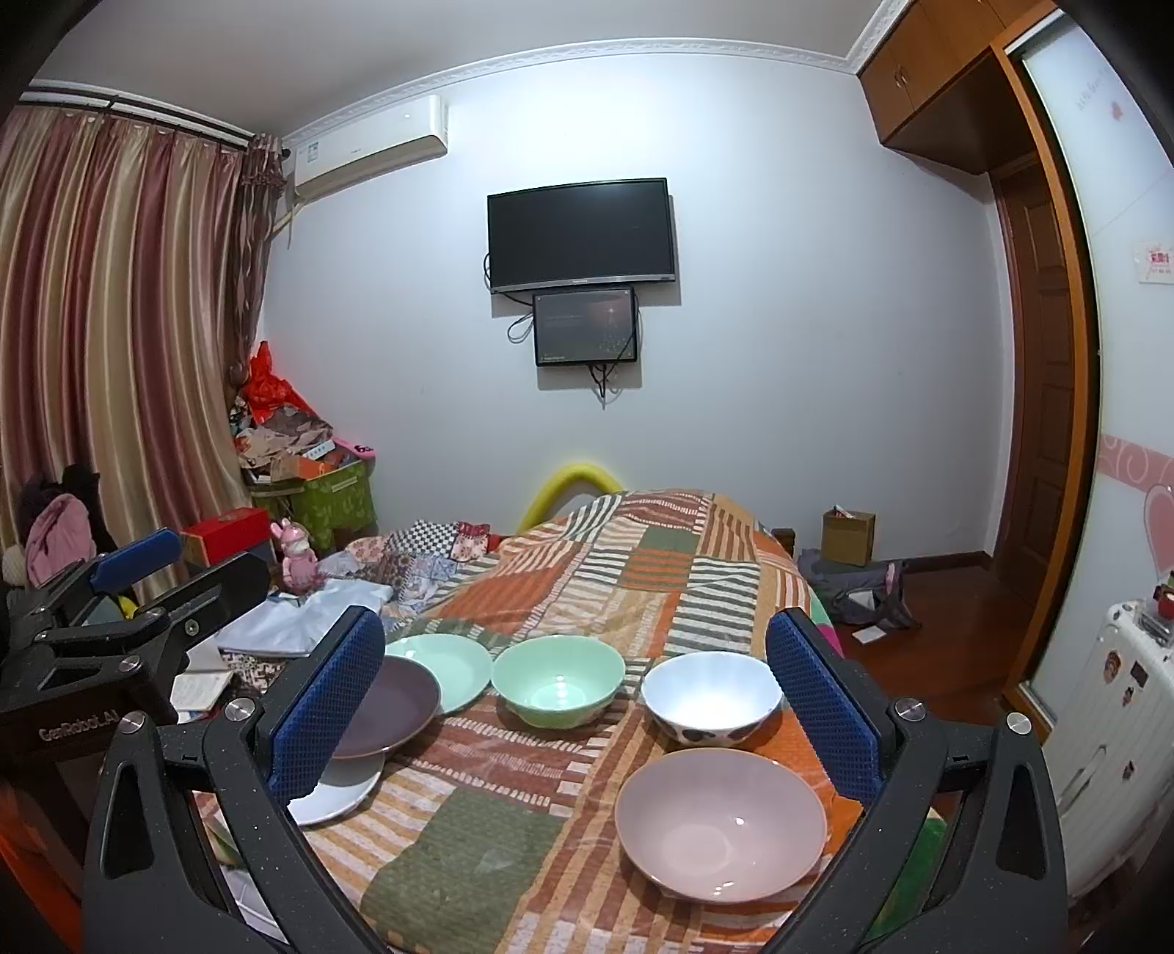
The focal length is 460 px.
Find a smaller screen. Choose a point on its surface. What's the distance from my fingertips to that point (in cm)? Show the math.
Where the fingertips would meet: pixel (577, 612), depth ≈ 12.9 cm
Smaller screen: pixel (583, 326), depth ≈ 162.5 cm
Ahead = object depth − fingertip depth = 162.5 − 12.9 = 149.6 cm
Right of the fingertips ≈ 3.6 cm
Down from the fingertips ≈ -64.0 cm
Total distance = √(ahead² + right² + down²) = √(149.6² + 3.6² + (-64.0)²) = 162.8 cm
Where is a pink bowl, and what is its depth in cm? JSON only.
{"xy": [721, 823], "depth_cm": 27.3}
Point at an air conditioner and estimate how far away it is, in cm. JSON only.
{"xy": [372, 142], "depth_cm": 146.6}
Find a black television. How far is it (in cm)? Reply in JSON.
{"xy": [580, 234], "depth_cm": 153.9}
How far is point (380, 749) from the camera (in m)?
0.35
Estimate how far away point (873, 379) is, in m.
1.55
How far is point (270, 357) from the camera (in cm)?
193.1
